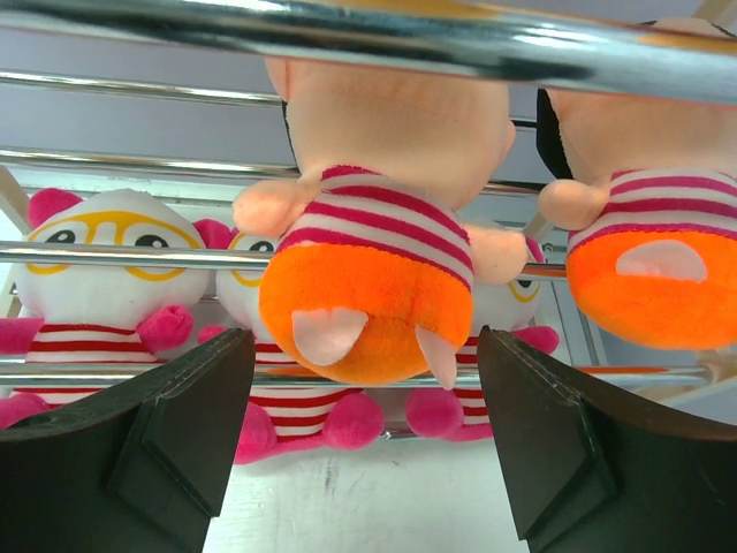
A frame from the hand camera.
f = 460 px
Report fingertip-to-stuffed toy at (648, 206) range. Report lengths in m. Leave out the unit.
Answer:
0.137
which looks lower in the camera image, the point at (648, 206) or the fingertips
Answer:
the fingertips
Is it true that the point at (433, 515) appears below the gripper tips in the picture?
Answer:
yes
